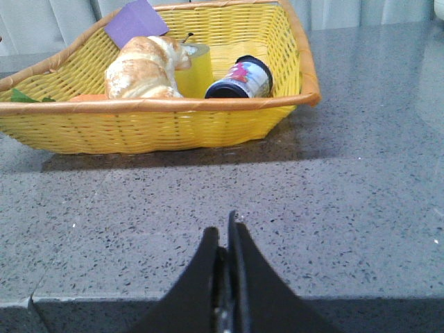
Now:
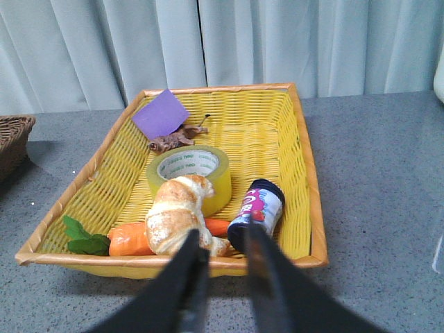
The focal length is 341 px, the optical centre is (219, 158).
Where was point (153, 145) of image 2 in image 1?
hidden
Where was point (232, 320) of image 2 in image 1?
[207, 181]
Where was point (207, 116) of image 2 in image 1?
[189, 35]
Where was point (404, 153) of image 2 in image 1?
[406, 59]
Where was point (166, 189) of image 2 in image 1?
[130, 43]
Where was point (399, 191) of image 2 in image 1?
[402, 82]
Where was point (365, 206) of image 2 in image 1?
[363, 94]
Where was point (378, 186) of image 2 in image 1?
[378, 81]
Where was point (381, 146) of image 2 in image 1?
[380, 55]
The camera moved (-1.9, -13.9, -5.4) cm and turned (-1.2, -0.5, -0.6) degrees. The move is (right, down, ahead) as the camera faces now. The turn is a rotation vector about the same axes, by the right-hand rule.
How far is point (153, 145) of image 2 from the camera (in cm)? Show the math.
In image 1: hidden, so can't triangulate
Depth ≈ 54.1 cm
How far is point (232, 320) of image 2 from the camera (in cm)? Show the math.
In image 1: (207, 181)
Lens distortion: small
With the camera's turn undone = (207, 181) rotated by (1.2, 0.5, 0.6) degrees = (210, 174)
Disparity in y = 174 - 320 = -146 px
Pixels from centre = 174 - 158 = 16 px
Depth = (focal length × move down - pixels from centre × move ahead) / disparity = (341 × (-13.9) - 16 × (-5.4)) / (-146) = (-4739.9 - (-86.4)) / (-146) = -4653.5 / (-146) = 31.9 cm
